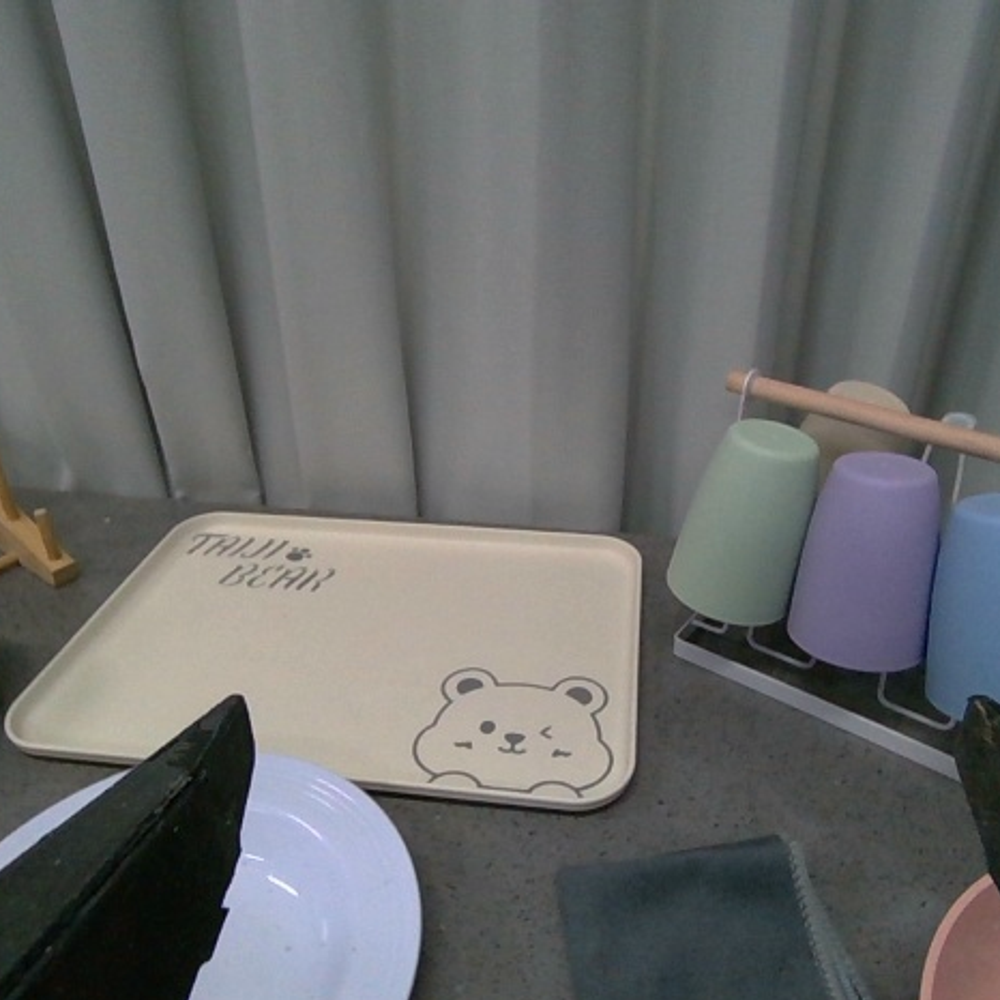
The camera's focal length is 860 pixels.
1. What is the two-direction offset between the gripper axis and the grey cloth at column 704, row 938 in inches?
3.0 in right and 11.3 in down.
